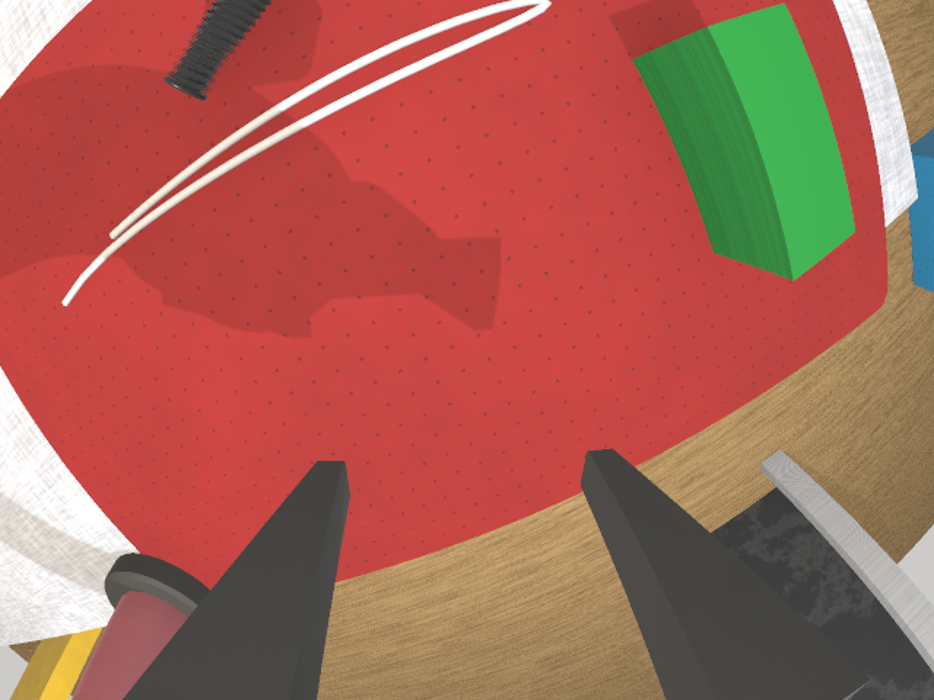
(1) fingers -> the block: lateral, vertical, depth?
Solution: 9.5 cm to the right, 9.5 cm up, 3.1 cm forward
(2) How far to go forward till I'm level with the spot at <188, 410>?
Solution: 7.4 cm
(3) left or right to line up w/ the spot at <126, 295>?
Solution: left
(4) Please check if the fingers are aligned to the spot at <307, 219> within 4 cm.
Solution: no
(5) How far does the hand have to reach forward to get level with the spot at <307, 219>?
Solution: 7.7 cm
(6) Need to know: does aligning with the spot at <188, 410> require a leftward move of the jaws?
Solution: yes
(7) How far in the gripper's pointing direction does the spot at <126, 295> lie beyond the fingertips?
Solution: 7.4 cm
